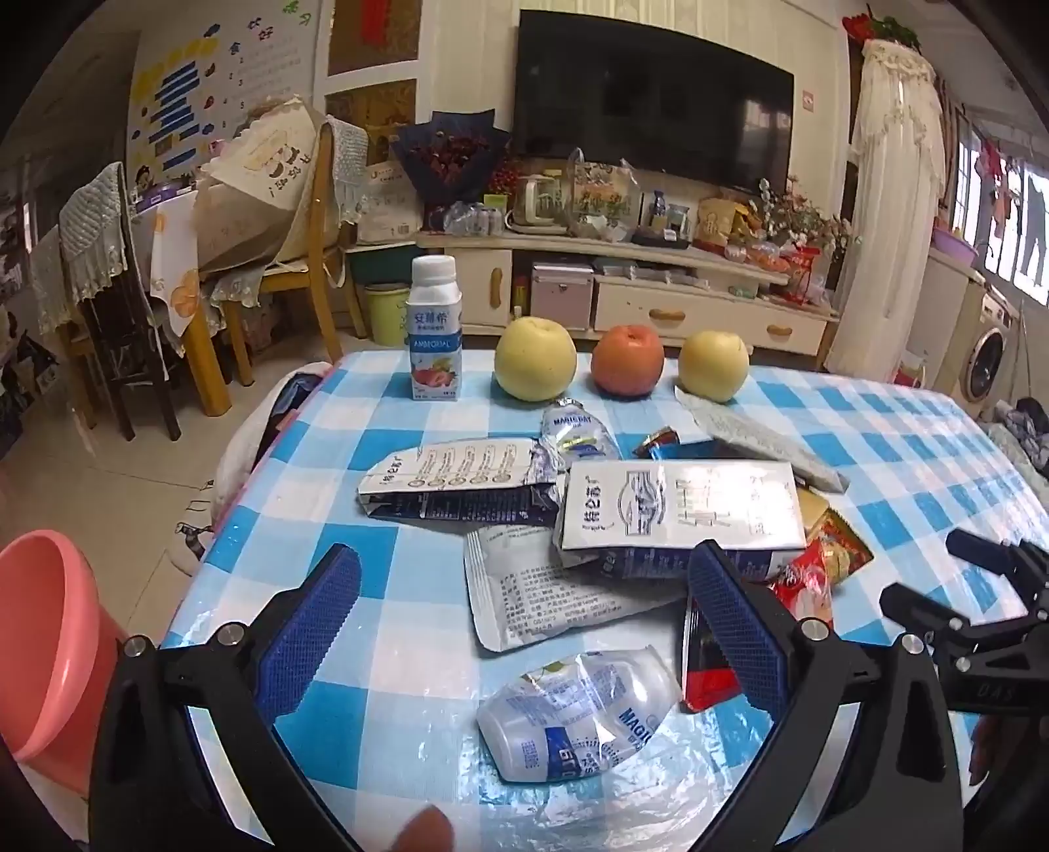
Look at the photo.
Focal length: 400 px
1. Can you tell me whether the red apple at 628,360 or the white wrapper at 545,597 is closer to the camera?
Depth-wise, of the red apple at 628,360 and the white wrapper at 545,597, the nearer is the white wrapper.
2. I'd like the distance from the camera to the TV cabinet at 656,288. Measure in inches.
The TV cabinet at 656,288 lies at roughly 52.6 in from the camera.
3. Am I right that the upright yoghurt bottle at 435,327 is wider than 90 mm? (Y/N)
N
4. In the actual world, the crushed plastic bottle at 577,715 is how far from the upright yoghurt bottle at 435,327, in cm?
The Euclidean distance from the crushed plastic bottle at 577,715 to the upright yoghurt bottle at 435,327 measures 31.1 cm.
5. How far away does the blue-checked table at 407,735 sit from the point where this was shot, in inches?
The blue-checked table at 407,735 lies at roughly 5.6 in from the camera.
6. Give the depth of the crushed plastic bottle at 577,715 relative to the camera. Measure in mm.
The crushed plastic bottle at 577,715 sits 145 mm from the camera.
